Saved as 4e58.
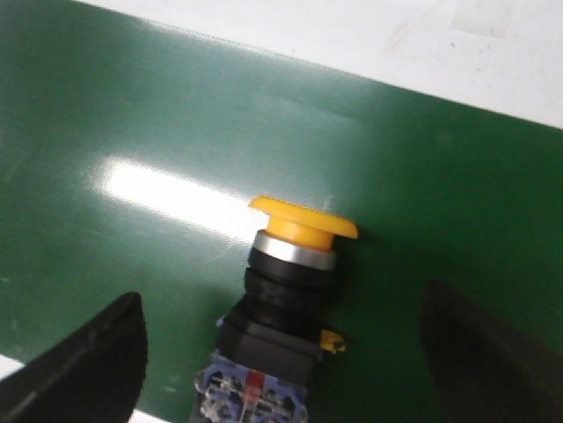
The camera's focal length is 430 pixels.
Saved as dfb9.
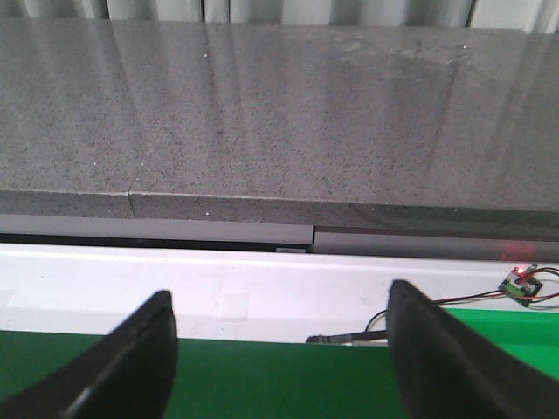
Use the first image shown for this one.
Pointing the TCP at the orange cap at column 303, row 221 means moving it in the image up.
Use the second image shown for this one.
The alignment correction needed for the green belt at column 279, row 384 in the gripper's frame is 0 centimetres left and 20 centimetres down.
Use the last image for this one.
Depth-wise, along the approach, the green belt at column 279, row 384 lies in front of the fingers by 18 centimetres.
